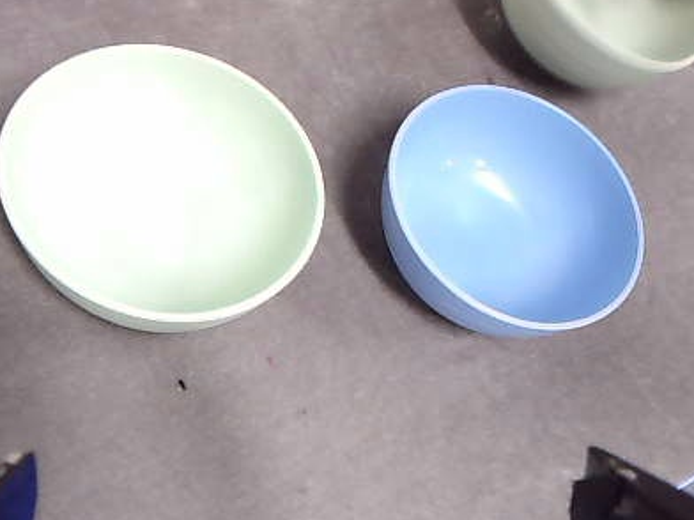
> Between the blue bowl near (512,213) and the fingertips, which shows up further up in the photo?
In the photo, the blue bowl near (512,213) appears further up.
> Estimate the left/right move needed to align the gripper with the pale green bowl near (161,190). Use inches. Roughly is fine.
My estimate is 3 in to the left.
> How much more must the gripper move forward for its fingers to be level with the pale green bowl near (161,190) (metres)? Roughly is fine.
0.27 m in the pointing direction.
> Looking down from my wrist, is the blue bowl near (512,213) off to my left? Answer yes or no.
no
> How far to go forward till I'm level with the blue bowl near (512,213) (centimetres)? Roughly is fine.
32 cm.
